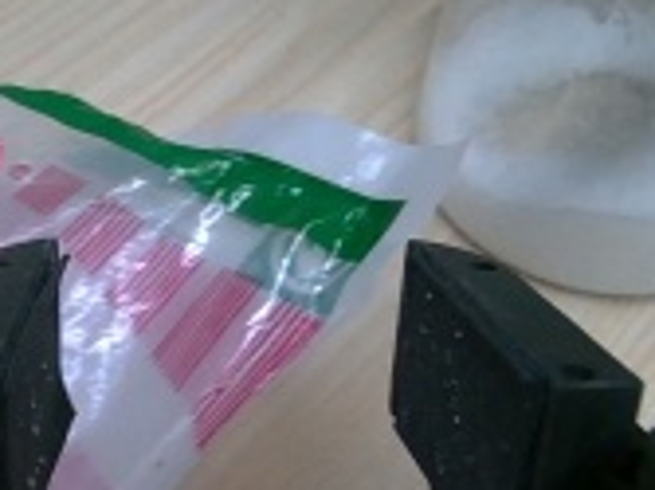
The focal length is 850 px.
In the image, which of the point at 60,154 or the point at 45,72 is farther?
the point at 45,72

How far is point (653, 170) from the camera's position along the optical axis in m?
0.157

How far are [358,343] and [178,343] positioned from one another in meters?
0.056

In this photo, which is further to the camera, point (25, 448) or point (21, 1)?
point (21, 1)

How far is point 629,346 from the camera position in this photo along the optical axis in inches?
7.12

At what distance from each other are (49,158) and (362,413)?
0.076 metres

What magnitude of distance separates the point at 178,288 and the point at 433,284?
0.161 feet

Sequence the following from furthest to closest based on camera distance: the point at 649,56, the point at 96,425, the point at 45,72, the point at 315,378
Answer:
1. the point at 45,72
2. the point at 315,378
3. the point at 649,56
4. the point at 96,425

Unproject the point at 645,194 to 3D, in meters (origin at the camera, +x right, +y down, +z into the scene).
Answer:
(0.054, -0.008, 0.161)

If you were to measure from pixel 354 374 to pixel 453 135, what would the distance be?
0.054 m

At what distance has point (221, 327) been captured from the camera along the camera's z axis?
0.419 feet

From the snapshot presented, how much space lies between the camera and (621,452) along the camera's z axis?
80 mm

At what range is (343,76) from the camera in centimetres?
22.0

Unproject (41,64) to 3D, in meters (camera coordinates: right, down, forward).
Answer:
(-0.074, -0.047, 0.215)

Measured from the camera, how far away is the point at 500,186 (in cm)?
17.5

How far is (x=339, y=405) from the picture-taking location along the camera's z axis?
0.547 feet

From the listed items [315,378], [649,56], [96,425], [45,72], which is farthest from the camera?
[45,72]

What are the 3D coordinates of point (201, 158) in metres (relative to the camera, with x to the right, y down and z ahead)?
(-0.022, -0.015, 0.150)

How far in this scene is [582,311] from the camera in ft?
0.606

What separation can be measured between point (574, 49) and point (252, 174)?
5.4 cm

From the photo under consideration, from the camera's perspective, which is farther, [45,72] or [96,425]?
[45,72]

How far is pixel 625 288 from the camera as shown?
0.603 ft

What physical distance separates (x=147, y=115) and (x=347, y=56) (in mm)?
54
